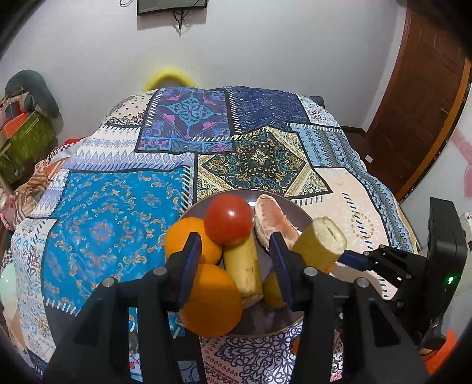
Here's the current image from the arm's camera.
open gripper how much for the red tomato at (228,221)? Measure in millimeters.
48 millimeters
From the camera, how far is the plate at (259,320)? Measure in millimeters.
151 millimeters
